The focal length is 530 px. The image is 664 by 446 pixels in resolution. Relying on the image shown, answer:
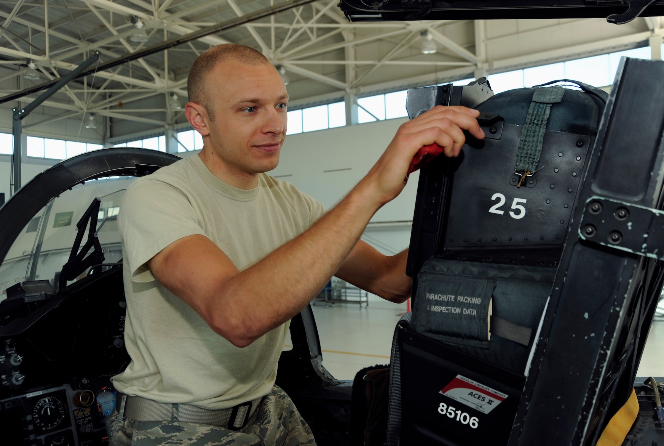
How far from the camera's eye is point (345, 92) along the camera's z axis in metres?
15.3

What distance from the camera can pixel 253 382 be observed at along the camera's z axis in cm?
170

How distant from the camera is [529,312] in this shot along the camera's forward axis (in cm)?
108

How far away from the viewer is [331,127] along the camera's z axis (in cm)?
1608

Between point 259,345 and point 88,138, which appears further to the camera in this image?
point 88,138

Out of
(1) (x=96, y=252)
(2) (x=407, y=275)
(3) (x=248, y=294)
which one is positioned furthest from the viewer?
(1) (x=96, y=252)

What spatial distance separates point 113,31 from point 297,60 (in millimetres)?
4761

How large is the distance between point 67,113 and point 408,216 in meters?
14.6

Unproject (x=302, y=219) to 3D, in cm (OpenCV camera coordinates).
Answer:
(-11, -1, 199)

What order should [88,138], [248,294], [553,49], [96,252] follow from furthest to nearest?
1. [88,138]
2. [553,49]
3. [96,252]
4. [248,294]

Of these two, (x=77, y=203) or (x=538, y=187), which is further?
(x=77, y=203)

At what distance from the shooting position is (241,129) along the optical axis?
5.35 feet

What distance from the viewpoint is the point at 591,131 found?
116 cm

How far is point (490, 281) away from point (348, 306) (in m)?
12.1

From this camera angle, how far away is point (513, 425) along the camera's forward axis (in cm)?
93

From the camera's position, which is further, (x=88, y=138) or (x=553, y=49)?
(x=88, y=138)

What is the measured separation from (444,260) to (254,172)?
0.72 metres

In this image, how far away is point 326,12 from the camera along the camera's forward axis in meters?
13.6

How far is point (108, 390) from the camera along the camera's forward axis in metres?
2.54

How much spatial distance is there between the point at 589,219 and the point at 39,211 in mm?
2284

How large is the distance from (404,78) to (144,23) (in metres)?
6.87

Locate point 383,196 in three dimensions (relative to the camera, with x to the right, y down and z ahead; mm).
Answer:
(118, -61, 1211)

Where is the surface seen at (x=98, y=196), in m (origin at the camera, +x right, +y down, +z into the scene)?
(-1.17, -0.13, 2.68)
